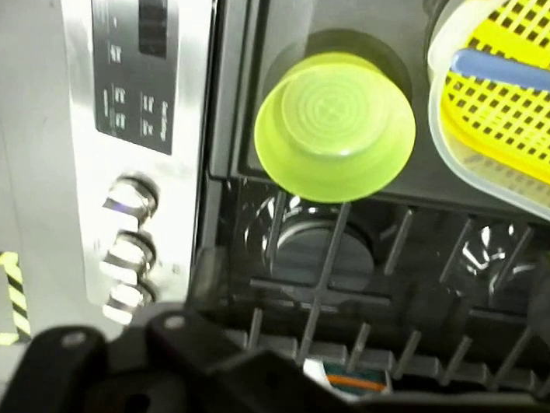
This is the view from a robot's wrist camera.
the surface at [48, 95] z distance from camera	146cm
measured distance the surface at [118, 124] to the control panel near [135, 33]	9cm
3D dist the surface at [116, 311] to the surface at [48, 95]	101cm
depth of the control panel near [135, 33]	47cm
